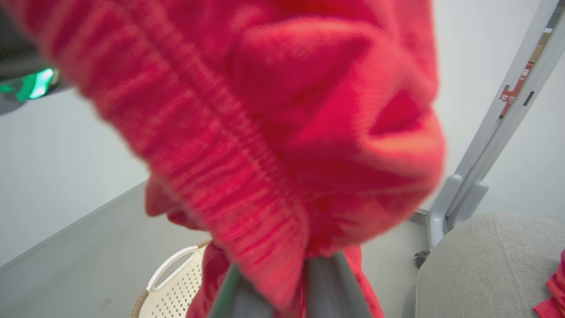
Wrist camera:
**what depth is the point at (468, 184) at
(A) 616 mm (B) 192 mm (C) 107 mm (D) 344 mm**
A

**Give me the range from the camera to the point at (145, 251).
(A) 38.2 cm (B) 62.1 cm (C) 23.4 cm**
B

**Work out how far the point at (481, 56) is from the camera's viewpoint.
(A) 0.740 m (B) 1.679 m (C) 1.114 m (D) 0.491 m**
D

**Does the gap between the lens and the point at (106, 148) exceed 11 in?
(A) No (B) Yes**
B

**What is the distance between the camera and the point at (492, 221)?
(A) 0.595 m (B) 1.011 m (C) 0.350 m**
C

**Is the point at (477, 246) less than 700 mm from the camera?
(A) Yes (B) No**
A

